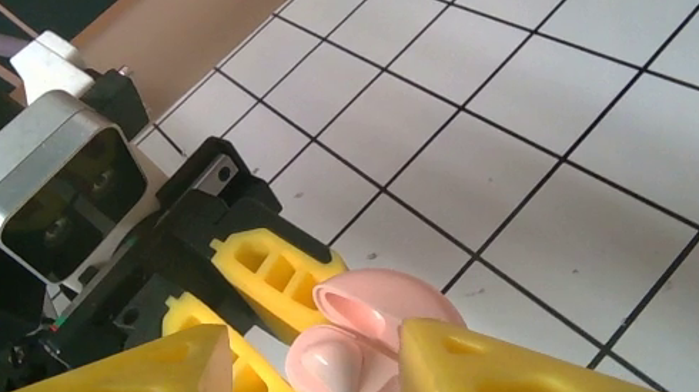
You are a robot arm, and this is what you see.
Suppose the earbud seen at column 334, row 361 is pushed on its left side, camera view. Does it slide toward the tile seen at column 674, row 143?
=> yes
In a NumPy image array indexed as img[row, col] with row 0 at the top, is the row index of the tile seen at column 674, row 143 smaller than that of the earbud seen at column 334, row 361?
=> yes
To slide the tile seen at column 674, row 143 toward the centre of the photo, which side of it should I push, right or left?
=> right
